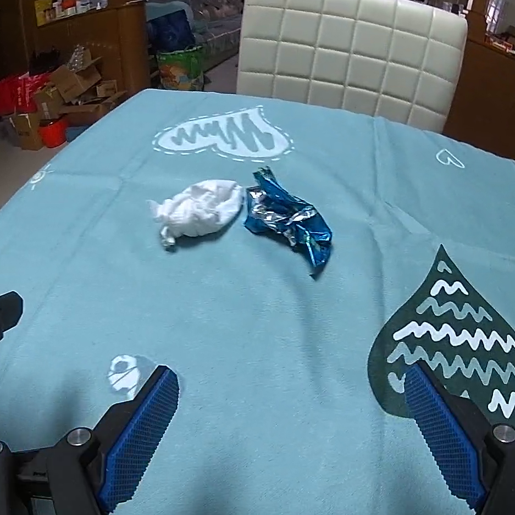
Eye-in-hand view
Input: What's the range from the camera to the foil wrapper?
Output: 0.246 meters
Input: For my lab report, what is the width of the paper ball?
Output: 0.041 meters
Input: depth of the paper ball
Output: 0.241 meters
